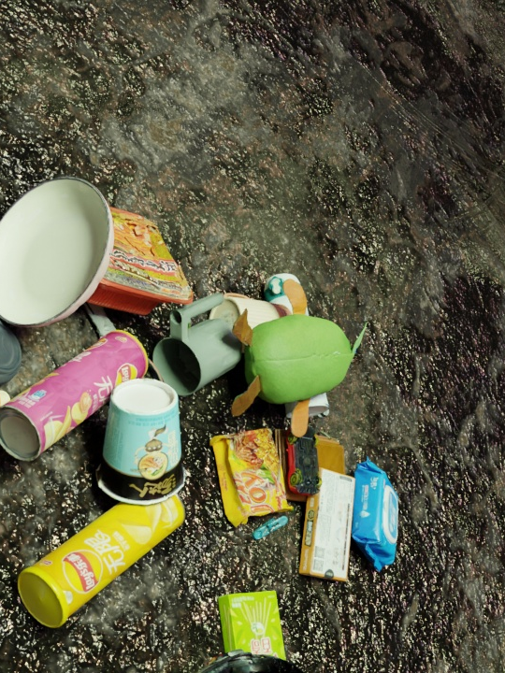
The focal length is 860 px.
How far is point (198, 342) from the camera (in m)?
1.14
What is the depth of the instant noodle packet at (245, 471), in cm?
119.8
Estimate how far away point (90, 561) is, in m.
0.95
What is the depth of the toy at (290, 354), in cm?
122.1
